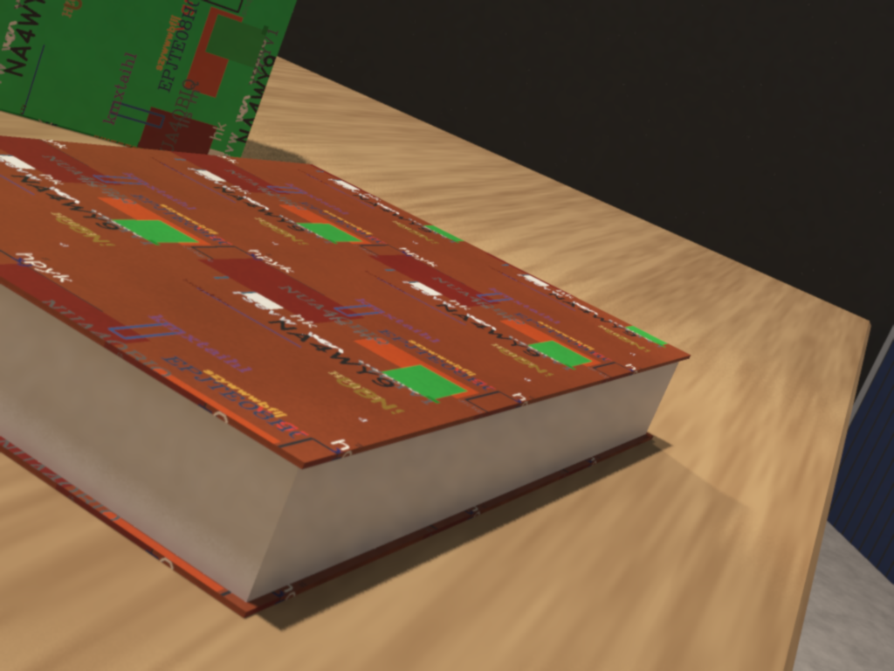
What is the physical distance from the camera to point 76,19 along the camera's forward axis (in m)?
0.389

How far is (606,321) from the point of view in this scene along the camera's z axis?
1.058 ft

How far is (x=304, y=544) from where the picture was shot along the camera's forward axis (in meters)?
0.184

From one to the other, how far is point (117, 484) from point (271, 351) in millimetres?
33

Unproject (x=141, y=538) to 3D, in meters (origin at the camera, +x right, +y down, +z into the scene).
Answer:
(-0.042, 0.028, 0.182)

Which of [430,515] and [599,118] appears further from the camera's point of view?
[599,118]

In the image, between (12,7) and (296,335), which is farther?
(12,7)

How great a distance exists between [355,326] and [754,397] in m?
0.218

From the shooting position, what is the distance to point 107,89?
401 millimetres

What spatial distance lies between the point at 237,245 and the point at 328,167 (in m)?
0.262

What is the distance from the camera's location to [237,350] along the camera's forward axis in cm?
19.9

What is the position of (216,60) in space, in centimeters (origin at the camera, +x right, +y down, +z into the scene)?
(-7.1, -8.5, 41.2)

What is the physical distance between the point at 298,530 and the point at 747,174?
0.580 meters

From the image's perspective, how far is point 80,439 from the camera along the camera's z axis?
0.616 ft

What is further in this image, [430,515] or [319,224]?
[319,224]

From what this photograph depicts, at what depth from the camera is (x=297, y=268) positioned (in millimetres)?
257

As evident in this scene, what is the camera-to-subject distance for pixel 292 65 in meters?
0.787
